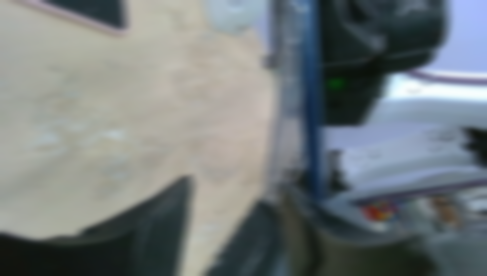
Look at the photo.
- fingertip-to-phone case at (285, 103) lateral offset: right: 25mm
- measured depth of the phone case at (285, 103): 109mm
